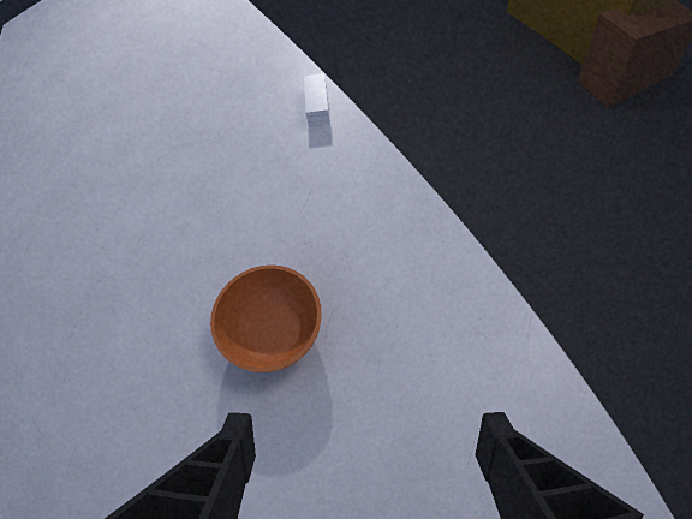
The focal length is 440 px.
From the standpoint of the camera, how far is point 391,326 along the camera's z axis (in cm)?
32.8

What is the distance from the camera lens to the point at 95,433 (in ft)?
0.987

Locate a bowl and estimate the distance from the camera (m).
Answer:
(266, 318), 0.335 m

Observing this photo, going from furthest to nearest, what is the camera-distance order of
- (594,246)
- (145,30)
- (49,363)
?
(594,246) → (145,30) → (49,363)

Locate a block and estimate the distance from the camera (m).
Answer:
(316, 100), 0.428 m

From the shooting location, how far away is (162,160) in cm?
43.7

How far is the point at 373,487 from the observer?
0.272 meters

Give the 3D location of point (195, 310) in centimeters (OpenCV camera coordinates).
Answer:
(-12.4, 4.2, 34.8)

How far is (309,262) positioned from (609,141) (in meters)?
1.276

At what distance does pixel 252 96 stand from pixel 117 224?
0.206 metres

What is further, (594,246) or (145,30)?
(594,246)

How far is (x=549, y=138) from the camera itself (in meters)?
1.222

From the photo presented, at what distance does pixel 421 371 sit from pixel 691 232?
1216mm

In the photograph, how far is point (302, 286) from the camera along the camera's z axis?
0.325 meters

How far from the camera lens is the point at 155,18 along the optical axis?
61.0 cm

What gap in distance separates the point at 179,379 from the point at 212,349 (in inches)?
1.41

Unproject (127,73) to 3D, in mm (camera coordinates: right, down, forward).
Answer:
(-307, -264, 534)

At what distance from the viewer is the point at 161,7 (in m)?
0.628
